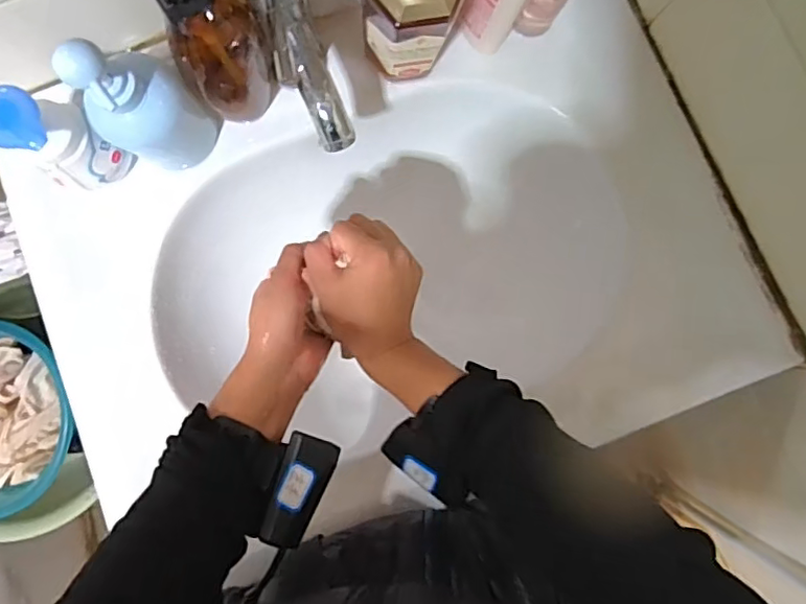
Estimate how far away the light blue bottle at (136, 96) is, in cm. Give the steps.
Opposite edges: (51, 64), (219, 136)
Actual size ≈ 14.5 cm
Apparent size = sqrt((219 - 51)^2 + (136 - 64)^2) = 183 px
Focal length ≈ 590 px
Depth = focal length * actual size / apparent size = 590 * 14.5 / 183 = 46.7 cm
